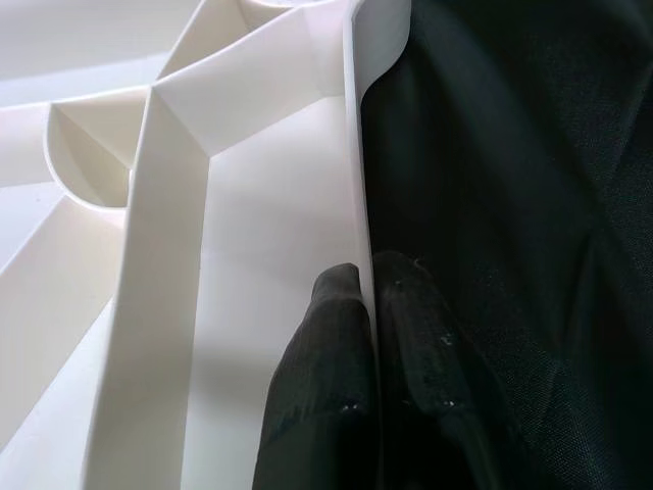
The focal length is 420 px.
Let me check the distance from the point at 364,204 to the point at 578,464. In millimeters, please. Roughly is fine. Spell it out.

Sixty-six millimetres

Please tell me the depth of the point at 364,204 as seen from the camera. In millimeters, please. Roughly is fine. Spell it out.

Ninety-three millimetres

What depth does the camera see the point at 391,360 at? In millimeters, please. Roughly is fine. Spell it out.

Sixty-three millimetres

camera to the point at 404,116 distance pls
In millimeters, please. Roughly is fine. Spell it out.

One hundred twenty-nine millimetres

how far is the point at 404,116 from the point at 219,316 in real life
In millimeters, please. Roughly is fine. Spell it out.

Eighty-two millimetres

